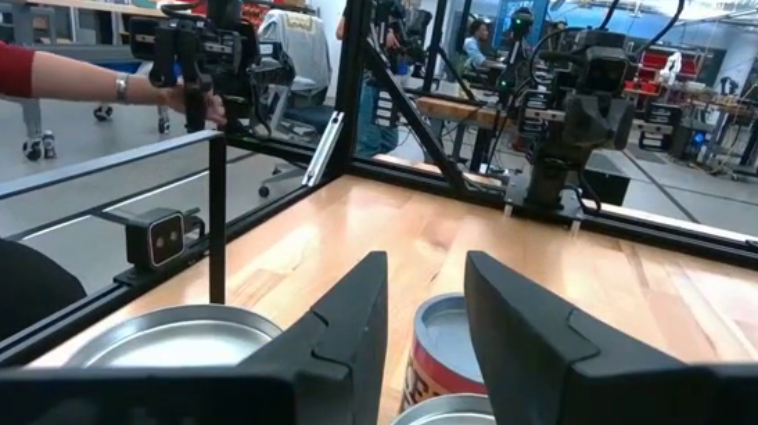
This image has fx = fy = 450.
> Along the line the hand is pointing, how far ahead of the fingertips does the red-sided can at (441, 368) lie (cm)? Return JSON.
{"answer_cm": 4.1}
